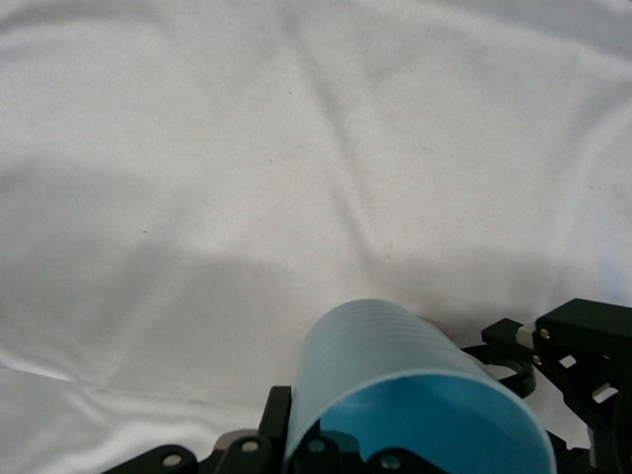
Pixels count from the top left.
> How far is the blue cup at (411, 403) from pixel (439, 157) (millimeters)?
Approximately 184 mm.
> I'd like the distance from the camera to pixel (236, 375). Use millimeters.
Approximately 329 mm.
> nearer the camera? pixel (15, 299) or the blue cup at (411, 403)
The blue cup at (411, 403).
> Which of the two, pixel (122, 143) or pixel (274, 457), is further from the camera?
Pixel (122, 143).
